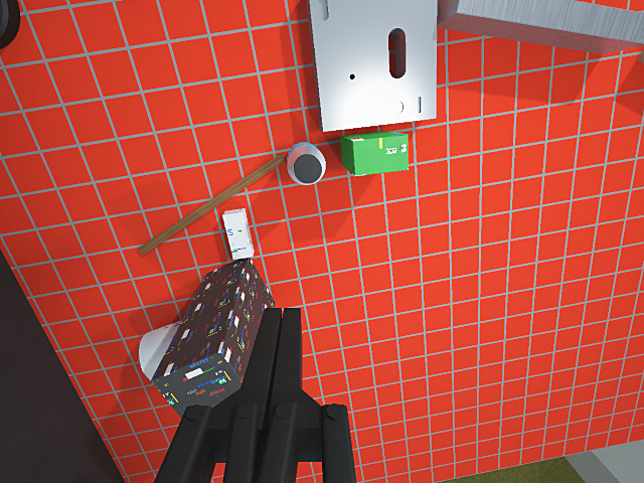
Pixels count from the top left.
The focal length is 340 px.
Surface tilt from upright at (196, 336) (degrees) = 0
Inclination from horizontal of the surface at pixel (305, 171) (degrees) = 0
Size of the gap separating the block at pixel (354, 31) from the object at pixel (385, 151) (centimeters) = 0.9
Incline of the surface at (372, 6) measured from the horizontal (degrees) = 0
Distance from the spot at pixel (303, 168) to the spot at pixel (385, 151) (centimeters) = 9.1
